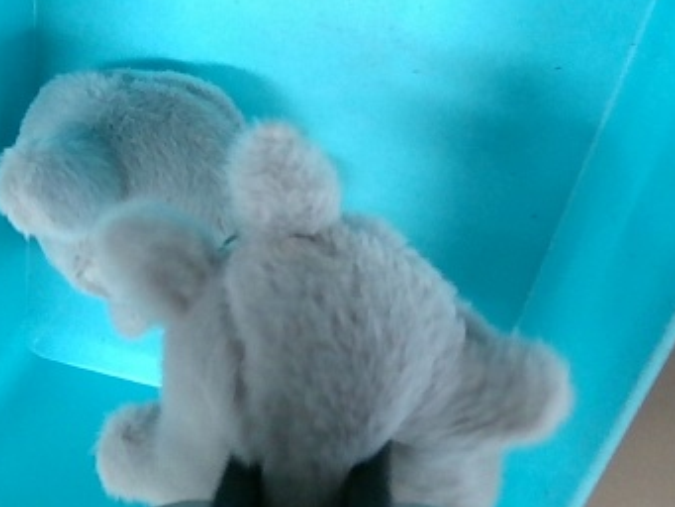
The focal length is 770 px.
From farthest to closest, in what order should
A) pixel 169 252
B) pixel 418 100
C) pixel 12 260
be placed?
pixel 12 260, pixel 418 100, pixel 169 252

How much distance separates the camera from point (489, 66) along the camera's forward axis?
0.280 metres

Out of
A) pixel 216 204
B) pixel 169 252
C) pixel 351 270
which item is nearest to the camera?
pixel 351 270

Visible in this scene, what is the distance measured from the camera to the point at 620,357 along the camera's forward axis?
238 millimetres

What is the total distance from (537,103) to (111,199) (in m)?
0.158

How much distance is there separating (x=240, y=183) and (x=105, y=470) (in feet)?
0.291

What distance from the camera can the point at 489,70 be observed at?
28.0 cm

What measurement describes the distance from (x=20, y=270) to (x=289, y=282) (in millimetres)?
233

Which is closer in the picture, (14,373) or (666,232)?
(666,232)

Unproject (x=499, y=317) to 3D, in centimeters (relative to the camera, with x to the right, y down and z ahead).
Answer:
(7.2, 2.8, 33.9)

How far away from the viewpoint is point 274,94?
295 millimetres

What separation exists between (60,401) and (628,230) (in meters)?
0.260

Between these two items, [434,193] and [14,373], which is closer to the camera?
[434,193]

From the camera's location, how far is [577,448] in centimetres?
25.7

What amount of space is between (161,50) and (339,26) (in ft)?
0.227

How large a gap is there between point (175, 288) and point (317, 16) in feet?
0.481

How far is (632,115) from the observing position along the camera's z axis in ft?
0.867

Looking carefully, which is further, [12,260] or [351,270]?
[12,260]

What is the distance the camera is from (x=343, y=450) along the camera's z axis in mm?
139

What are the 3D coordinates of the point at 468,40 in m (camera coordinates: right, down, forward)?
(0.048, -0.078, 0.276)

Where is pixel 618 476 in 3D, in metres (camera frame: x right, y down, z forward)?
(0.139, 0.110, 0.382)

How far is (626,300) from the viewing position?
24.3cm

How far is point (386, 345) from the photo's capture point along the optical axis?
144 mm
